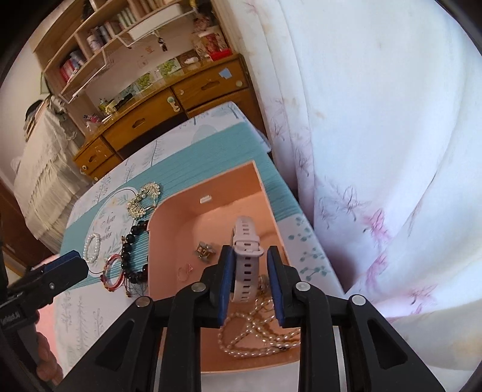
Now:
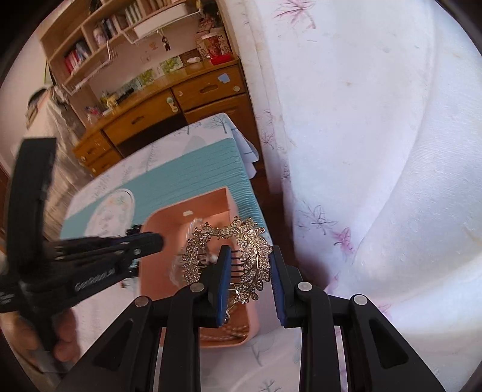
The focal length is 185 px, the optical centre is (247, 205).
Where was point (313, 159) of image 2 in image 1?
[343, 131]
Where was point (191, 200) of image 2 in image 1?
[209, 181]
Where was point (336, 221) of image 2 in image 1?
[370, 202]
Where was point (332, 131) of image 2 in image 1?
[365, 94]
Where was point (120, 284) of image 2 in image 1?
[126, 293]
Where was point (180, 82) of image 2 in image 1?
[181, 80]
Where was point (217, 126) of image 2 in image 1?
[227, 113]
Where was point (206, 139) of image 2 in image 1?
[216, 126]
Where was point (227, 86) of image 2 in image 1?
[229, 82]
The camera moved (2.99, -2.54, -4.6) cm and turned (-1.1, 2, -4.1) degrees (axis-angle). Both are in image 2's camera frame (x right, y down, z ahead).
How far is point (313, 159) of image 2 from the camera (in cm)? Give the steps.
In image 1: (343, 131)
Lens distortion: too large to triangulate
Depth by eye ≈ 25.5 cm
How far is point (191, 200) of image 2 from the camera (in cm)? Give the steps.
In image 1: (209, 181)
Lens distortion: small
With the camera's turn undone = (209, 181) rotated by (1.1, -2, 4.1) degrees = (204, 174)
Shift in y = 174 − 200 = -26 px
Pixels from centre = 174 − 205 = -31 px
Depth = (focal length × move down − pixels from centre × move ahead) / shift = (185 × (-2.54) − (-31) × (-4.6)) / (-26) = (-469.9 − 142.6) / (-26) = -612.5 / (-26) = 23.6 cm
